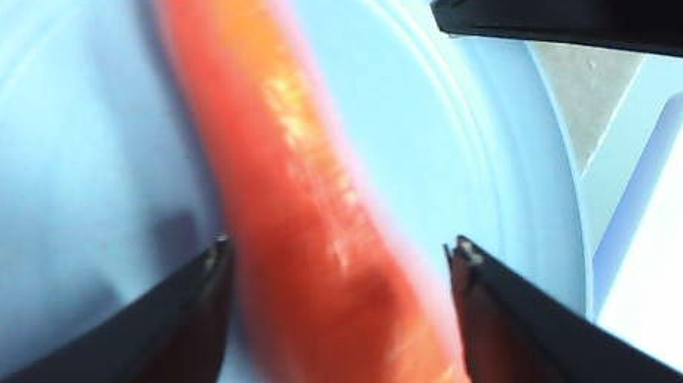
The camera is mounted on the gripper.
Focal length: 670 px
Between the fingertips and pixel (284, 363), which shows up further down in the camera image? Pixel (284, 363).
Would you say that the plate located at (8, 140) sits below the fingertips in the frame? No.
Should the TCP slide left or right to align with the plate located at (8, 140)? Left.
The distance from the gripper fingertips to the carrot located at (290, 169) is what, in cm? 4.8 centimetres.
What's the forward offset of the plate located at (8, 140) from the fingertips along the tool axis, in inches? 1.6 inches.
